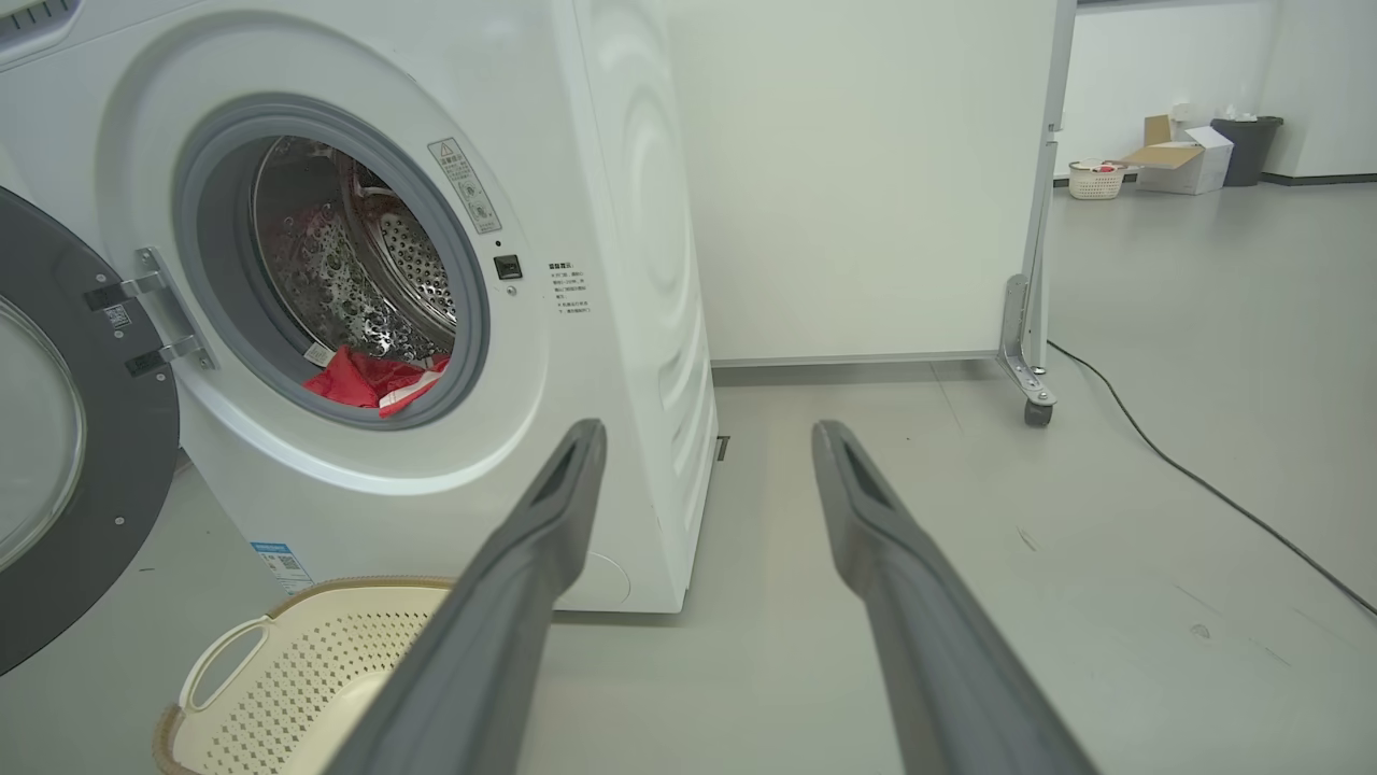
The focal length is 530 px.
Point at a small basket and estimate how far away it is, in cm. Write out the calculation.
Pixel: (1097, 184)
Endpoints: (1069, 180), (1122, 180)
Span in the image = 1122 - 1069 = 53 px
True span ≈ 22.7 cm
Depth = focal length · true span / span in the image = 530 · 22.7 / 53 = 227.0 cm
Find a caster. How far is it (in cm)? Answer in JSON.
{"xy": [1035, 412], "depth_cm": 89.5}
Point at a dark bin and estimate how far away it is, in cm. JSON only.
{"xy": [1250, 136], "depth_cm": 216.2}
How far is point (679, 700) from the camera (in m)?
0.561
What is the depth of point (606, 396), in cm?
48.4
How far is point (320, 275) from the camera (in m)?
0.574
